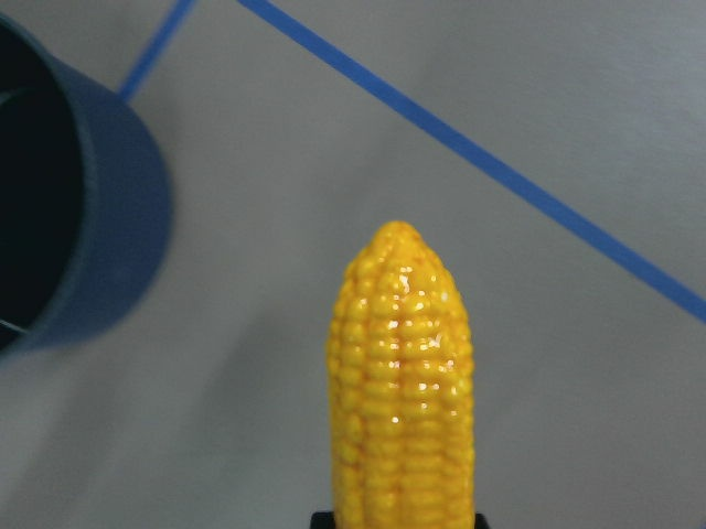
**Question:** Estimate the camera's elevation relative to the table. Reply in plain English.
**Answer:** The camera is at 11.2 inches.

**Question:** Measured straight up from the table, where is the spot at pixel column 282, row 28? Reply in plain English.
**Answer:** Its height is 0.0 inches.

